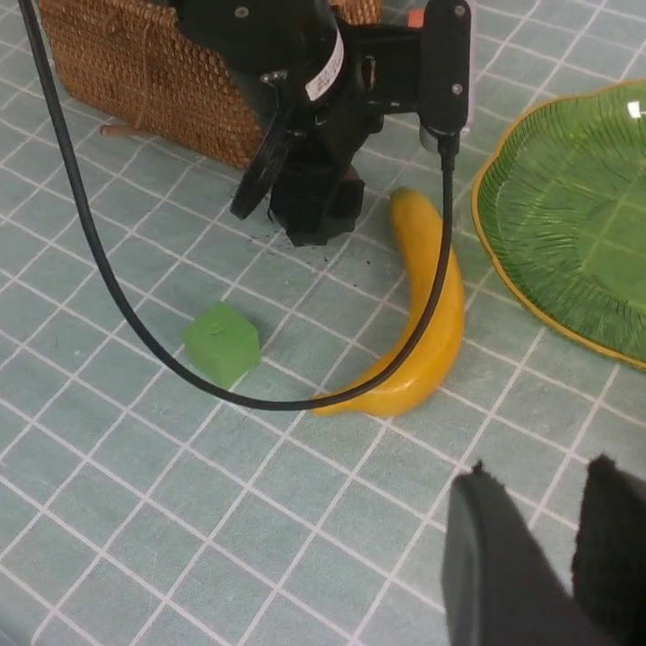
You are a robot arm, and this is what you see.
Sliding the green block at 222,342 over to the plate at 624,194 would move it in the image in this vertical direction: up.
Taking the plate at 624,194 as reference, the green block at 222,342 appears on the left side in the photo.
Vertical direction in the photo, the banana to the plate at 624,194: up.
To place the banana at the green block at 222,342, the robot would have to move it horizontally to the left in the image.
